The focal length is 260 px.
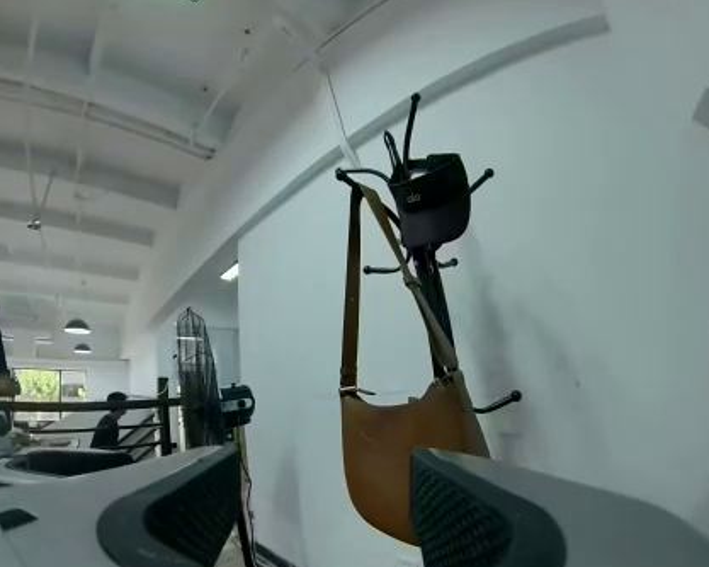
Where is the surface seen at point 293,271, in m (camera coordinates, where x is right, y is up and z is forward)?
(-0.316, 0.066, 1.313)

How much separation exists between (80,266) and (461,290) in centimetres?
543.9

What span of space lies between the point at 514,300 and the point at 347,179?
1.833 ft

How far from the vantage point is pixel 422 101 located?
102.6 cm

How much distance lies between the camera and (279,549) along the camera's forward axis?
3.067 feet

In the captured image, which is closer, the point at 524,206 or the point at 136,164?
the point at 524,206

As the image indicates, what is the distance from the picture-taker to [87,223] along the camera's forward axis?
8.478 feet

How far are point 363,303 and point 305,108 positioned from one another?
136.0cm

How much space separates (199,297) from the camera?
2671 mm

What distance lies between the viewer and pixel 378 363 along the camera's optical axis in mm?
898

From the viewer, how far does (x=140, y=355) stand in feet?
11.334

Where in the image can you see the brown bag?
(391, 457)

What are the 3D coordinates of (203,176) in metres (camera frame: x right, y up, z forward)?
(-1.660, 1.270, 2.543)

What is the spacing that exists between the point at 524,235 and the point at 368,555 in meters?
1.268

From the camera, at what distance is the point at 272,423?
1.173 m

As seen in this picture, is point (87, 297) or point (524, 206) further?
point (87, 297)

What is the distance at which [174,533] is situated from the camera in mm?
34

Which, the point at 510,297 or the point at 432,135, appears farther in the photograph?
the point at 432,135
